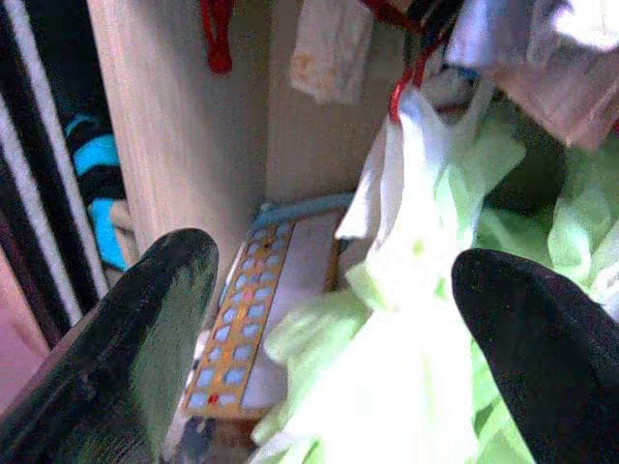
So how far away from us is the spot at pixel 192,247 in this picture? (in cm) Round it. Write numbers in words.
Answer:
Nine centimetres
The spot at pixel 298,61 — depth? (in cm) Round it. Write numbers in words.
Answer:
Forty-seven centimetres
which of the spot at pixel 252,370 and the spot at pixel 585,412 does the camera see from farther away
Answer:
The spot at pixel 252,370
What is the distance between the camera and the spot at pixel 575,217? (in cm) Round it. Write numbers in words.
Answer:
Thirty-six centimetres
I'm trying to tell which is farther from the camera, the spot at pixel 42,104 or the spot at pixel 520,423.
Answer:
The spot at pixel 42,104
